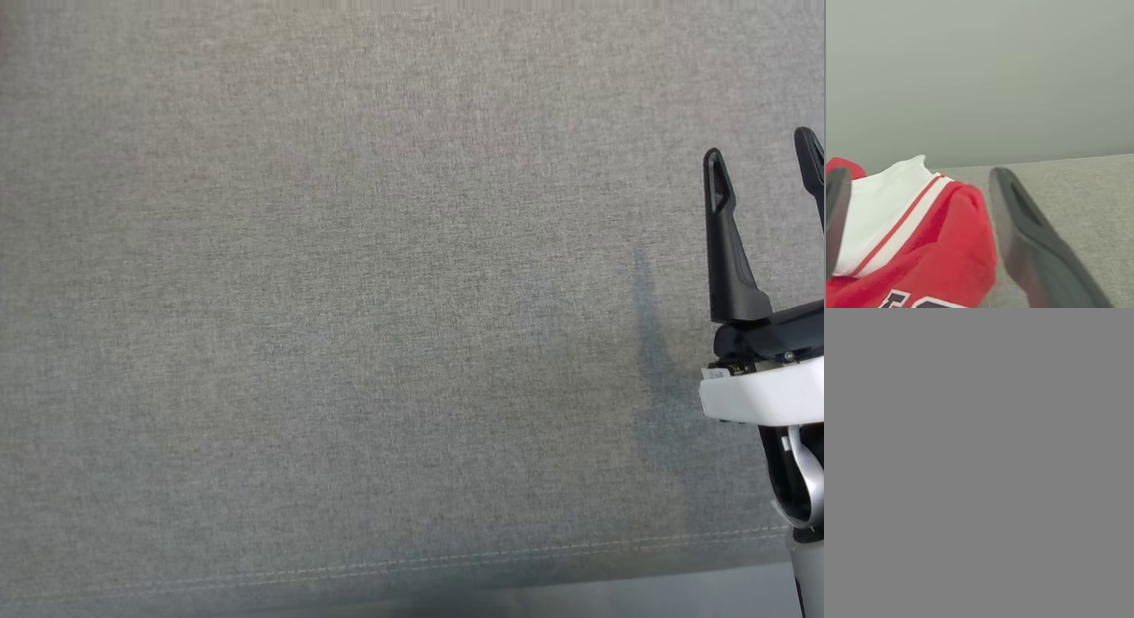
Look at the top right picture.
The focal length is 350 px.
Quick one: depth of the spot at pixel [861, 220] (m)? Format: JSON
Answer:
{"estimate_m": 0.25}
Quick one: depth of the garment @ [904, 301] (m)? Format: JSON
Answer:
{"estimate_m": 0.18}
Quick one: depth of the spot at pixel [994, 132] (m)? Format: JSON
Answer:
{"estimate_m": 0.64}
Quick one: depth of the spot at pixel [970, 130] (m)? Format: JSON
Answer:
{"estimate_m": 0.63}
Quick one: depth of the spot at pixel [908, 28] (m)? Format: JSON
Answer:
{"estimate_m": 0.50}
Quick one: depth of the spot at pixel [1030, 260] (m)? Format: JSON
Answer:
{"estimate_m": 0.08}
